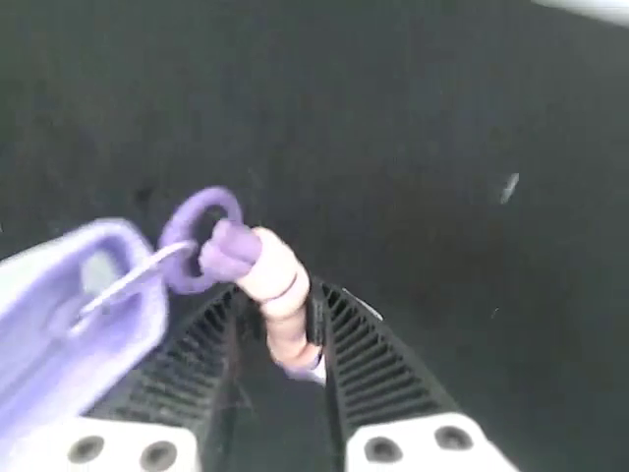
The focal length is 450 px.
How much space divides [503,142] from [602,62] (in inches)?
4.15

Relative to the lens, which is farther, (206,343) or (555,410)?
(555,410)

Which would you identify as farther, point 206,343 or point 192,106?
point 192,106

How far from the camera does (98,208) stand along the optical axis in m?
0.271

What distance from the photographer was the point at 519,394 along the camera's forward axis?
0.927 ft

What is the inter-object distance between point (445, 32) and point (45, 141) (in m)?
0.275

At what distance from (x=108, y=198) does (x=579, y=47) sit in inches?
13.64

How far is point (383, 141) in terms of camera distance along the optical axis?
0.300 meters

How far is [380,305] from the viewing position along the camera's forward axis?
0.282m

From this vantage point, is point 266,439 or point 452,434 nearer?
point 452,434

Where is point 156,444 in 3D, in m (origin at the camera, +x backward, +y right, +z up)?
(-0.073, -0.025, -0.035)

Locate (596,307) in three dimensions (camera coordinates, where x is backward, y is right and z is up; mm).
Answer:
(-298, 191, -51)

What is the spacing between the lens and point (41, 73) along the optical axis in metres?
0.280

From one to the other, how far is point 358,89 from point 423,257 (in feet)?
0.397

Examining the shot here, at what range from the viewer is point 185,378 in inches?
3.55

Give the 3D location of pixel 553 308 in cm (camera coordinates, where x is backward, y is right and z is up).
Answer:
(-29.5, 16.1, -5.1)

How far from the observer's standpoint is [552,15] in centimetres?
33.1

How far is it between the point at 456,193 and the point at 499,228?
0.122ft

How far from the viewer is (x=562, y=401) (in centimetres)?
28.5

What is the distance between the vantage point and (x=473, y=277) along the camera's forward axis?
29.2 centimetres

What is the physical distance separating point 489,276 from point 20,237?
29.1 cm
